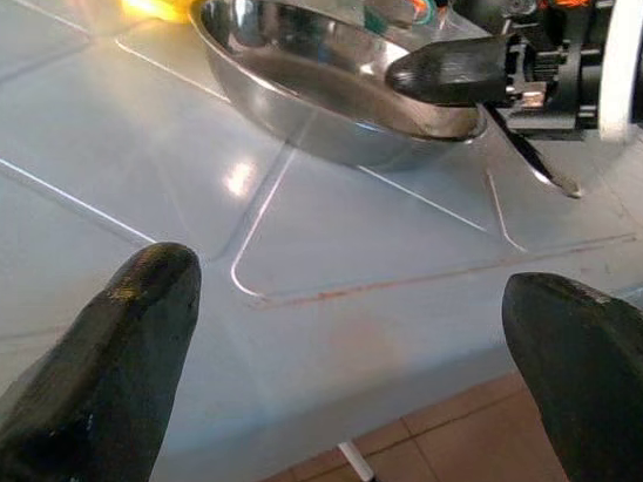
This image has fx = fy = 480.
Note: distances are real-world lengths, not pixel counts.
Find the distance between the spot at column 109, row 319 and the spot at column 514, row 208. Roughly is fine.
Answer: The straight-line distance between the spot at column 109, row 319 and the spot at column 514, row 208 is 0.23 meters.
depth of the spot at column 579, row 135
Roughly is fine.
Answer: From where the picture was taken, the spot at column 579, row 135 is about 0.20 meters away.
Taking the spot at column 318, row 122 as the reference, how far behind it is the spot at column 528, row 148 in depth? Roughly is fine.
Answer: Along the optical axis, the spot at column 528, row 148 is offset behind the spot at column 318, row 122 by 0.04 meters.
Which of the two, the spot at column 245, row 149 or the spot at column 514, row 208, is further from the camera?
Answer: Of the spot at column 245, row 149 and the spot at column 514, row 208, the more distant from the viewpoint is the spot at column 514, row 208.
